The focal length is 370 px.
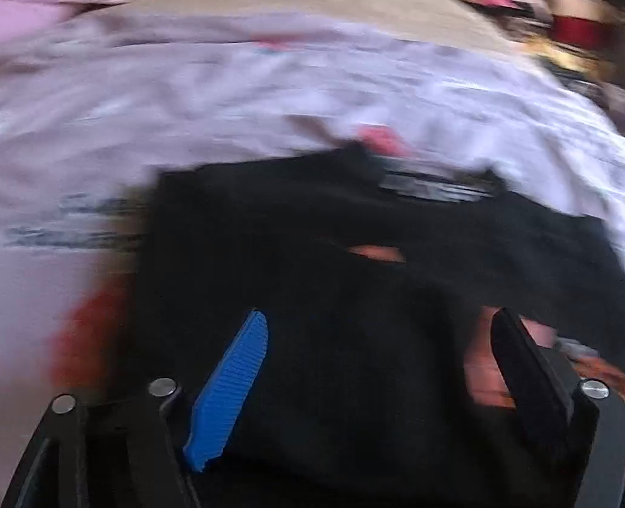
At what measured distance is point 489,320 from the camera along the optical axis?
0.201 metres

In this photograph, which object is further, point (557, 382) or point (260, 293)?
point (260, 293)

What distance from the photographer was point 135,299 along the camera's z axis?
0.181 m

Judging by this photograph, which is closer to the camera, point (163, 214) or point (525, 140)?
point (163, 214)

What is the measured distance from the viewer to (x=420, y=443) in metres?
0.158

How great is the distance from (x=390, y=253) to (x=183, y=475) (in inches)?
7.56

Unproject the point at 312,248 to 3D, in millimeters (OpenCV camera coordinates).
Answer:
(0, -3, 215)

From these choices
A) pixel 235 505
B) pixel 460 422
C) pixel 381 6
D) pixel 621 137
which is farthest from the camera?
pixel 381 6

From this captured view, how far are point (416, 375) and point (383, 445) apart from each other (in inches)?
1.53

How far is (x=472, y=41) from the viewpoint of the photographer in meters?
0.750

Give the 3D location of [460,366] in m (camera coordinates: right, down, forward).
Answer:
(0.076, 0.061, 0.179)

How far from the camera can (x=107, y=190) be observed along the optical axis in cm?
24.4

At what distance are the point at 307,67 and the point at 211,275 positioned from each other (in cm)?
34.0

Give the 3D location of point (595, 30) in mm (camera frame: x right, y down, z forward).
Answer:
(1276, -1034, 1107)

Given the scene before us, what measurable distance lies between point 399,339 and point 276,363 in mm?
63

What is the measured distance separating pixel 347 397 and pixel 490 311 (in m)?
0.107

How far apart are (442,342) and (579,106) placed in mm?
655

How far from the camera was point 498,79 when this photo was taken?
1.704 ft

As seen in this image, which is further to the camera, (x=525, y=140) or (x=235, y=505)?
(x=525, y=140)

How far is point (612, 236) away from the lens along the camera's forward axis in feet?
0.877

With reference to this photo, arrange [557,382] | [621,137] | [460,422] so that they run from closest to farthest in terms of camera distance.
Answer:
[557,382]
[460,422]
[621,137]

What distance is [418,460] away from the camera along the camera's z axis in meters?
0.153

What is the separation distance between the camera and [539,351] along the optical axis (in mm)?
80
